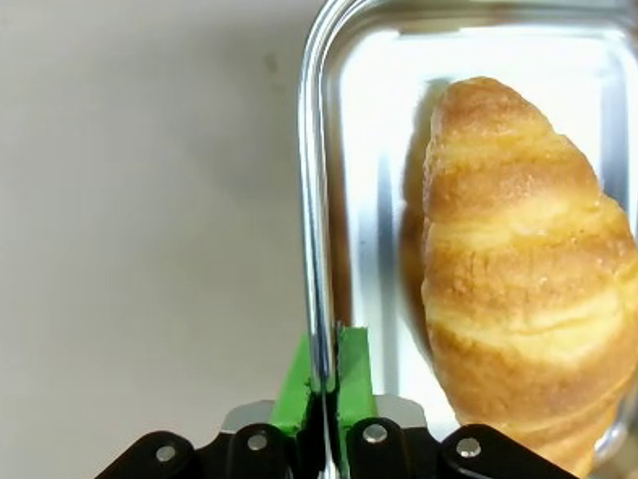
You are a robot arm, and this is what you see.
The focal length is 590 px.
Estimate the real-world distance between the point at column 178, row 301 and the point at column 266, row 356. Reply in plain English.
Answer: 5.6 cm or so.
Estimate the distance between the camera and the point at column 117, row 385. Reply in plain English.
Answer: Roughly 31.4 cm.
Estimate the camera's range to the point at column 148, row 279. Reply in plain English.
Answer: The camera is 30.3 cm from the point at column 148, row 279.
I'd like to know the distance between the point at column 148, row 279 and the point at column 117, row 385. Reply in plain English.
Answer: Just about 6.8 cm.
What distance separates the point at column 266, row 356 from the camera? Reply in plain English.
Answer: It's roughly 31.6 cm from the lens.
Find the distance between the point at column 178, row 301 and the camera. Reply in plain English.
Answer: It's 30.7 cm away.
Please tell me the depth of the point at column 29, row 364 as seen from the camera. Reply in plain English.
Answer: It's 30.8 cm away.
